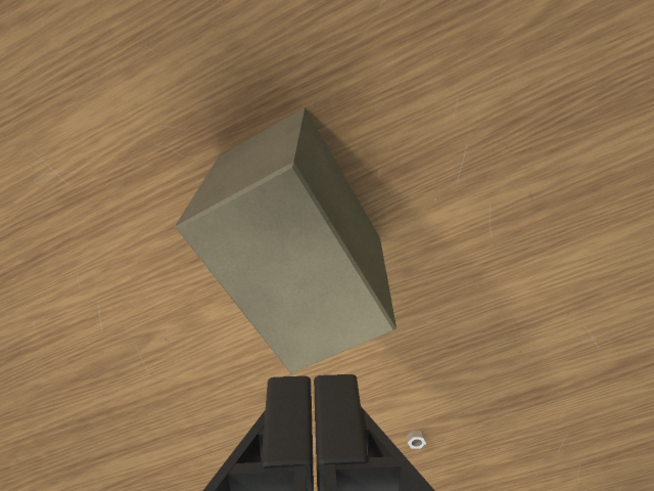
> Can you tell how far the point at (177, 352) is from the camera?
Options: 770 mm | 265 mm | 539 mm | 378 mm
265 mm
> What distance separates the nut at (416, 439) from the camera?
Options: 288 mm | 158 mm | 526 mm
288 mm
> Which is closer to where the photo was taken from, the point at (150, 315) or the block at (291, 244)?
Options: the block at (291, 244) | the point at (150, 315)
the block at (291, 244)
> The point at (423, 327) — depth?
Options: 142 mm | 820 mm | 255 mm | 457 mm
255 mm
